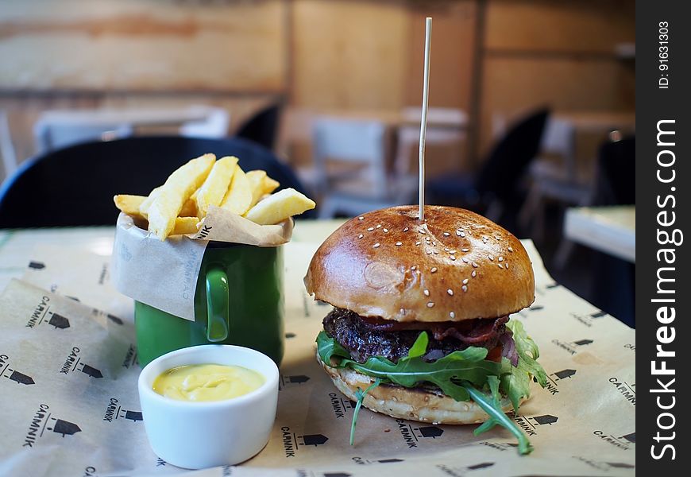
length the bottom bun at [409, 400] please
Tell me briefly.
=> My estimate is 10.1 cm.
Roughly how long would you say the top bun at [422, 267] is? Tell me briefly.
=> Around 11.3 cm long.
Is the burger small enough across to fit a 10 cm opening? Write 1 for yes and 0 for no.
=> 0
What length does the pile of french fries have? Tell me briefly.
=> Maybe 10.2 cm.
